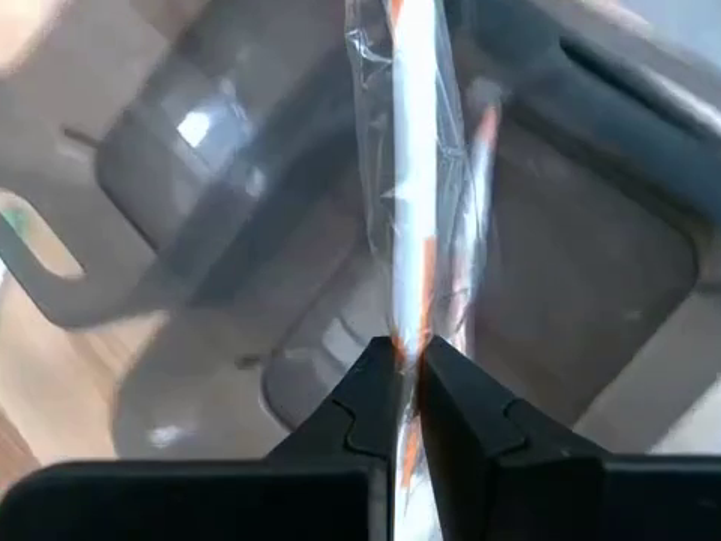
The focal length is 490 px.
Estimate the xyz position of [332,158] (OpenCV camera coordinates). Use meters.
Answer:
(-0.013, -0.053, 0.230)

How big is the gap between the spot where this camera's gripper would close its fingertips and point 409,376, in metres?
0.015

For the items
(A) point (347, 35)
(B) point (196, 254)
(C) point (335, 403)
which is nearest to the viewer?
(C) point (335, 403)

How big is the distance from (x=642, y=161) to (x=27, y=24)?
35.2 centimetres

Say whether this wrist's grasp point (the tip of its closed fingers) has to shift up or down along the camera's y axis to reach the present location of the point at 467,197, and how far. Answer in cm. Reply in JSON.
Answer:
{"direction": "up", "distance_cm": 4.9}

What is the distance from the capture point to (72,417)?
0.266 m

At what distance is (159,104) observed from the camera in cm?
26.3

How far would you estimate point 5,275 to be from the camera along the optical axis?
0.945ft

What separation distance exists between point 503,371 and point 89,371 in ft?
0.717

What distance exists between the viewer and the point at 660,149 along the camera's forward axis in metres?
0.177

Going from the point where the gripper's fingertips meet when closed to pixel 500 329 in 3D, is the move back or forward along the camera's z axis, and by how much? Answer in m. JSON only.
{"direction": "forward", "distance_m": 0.094}

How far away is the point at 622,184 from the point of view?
7.54 inches

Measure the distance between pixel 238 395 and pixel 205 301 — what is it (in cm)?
5.0

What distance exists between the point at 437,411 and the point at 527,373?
0.132 metres

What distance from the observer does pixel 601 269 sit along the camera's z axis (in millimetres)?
193

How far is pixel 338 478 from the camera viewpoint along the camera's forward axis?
34 millimetres

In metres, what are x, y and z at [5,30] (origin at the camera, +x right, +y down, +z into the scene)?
(-0.224, -0.151, 0.304)

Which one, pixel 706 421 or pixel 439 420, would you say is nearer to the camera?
pixel 439 420

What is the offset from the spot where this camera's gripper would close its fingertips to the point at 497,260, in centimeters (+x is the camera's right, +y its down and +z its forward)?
(4.7, -2.3, 9.6)

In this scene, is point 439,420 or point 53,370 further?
point 53,370

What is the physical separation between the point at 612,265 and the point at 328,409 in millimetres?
162

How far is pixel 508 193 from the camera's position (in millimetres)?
206

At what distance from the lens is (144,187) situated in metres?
0.262

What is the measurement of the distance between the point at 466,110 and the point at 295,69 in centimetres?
8.9

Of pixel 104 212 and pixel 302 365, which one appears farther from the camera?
pixel 104 212

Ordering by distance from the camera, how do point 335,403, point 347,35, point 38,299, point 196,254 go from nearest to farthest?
1. point 335,403
2. point 38,299
3. point 347,35
4. point 196,254

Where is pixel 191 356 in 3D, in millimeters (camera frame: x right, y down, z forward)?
(-86, 44, 246)
